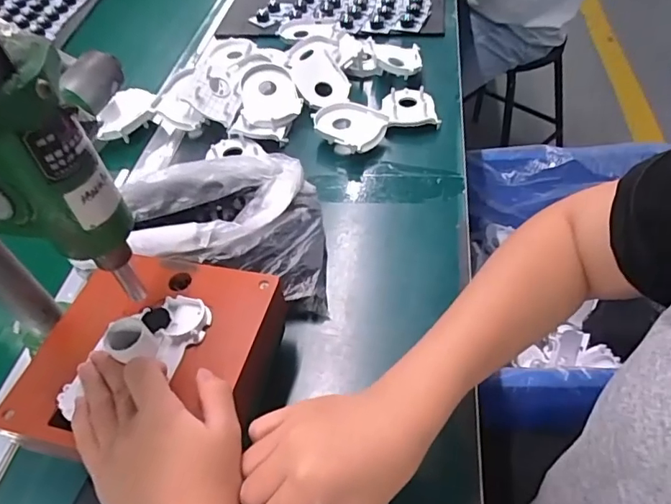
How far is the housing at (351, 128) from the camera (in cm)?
60.3
